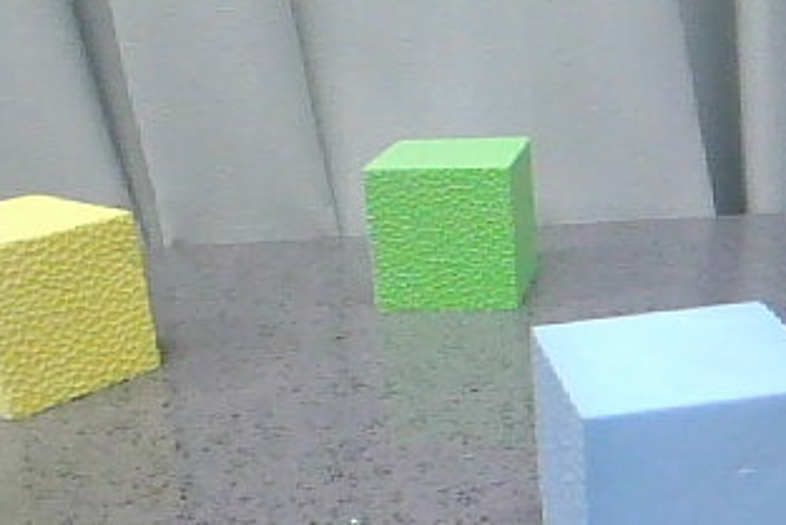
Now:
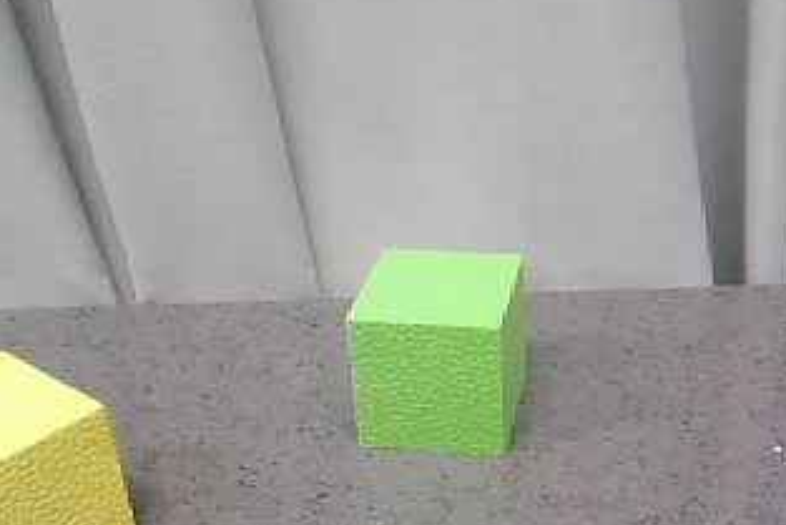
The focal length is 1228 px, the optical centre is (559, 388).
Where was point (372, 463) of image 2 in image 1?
[389, 320]
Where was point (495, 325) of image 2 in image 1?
[505, 166]
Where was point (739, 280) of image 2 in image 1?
[741, 210]
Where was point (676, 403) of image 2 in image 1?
[683, 277]
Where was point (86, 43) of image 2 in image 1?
out of view
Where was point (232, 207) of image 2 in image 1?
[256, 140]
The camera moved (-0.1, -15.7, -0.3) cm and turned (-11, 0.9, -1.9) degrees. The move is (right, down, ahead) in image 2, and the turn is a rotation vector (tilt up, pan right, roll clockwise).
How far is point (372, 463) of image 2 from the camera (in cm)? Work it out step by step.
Same point in image 1: (389, 320)
Lens distortion: small
Without the rotation = (389, 320) rotated by (11, -0.9, 1.9) degrees = (370, 71)
Disparity in y = 71 − 463 = -392 px
Pixels from centre = 71 − 388 = -317 px
Depth = (focal length × move down − pixels from centre × move ahead) / disparity = (1228 × (-15.7) − (-317) × (-0.3)) / (-392) = (-19279.6 − 95.1) / (-392) = -19374.7 / (-392) = 49.4 cm
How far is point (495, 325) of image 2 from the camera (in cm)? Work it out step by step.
Same point in image 1: (505, 166)
Lens distortion: small
Without the rotation = (505, 166) rotated by (11, -0.9, 1.9) degrees = (494, -92)
Disparity in y = -92 − 325 = -417 px
Pixels from centre = -92 − 388 = -480 px
Depth = (focal length × move down − pixels from centre × move ahead) / disparity = (1228 × (-15.7) − (-480) × (-0.3)) / (-417) = (-19279.6 − 144) / (-417) = -19423.6 / (-417) = 46.6 cm
